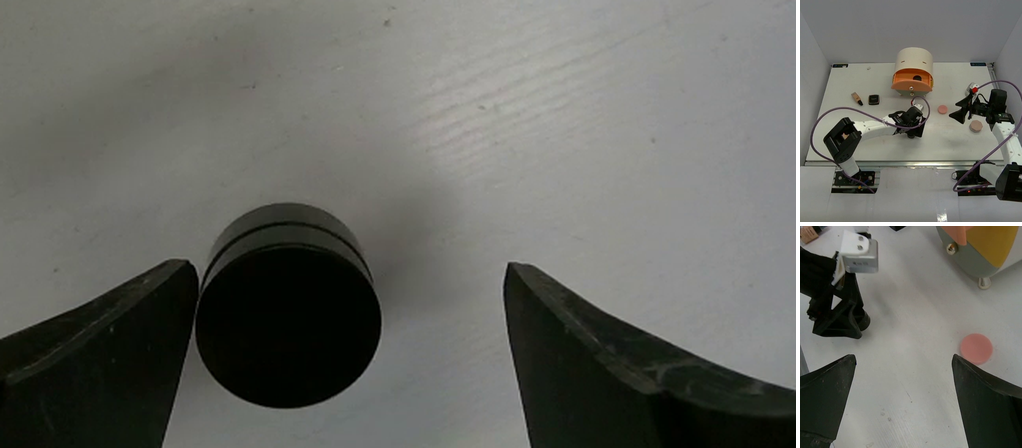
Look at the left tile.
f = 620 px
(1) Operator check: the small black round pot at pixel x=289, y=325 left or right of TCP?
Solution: Left
